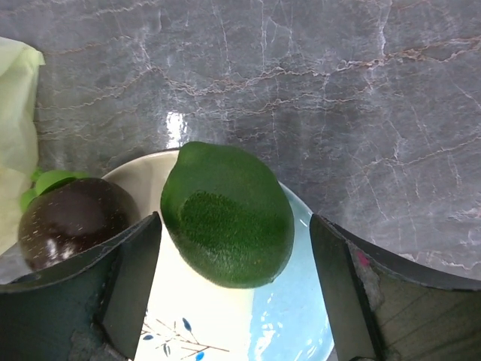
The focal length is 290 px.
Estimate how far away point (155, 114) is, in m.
0.199
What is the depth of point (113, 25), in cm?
19.0
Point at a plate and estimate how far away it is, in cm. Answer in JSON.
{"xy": [225, 316], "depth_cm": 21.7}
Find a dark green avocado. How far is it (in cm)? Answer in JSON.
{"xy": [225, 214], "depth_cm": 13.2}
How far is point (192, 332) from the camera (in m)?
0.224
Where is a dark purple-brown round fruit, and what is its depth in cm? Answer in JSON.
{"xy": [71, 218], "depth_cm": 15.4}
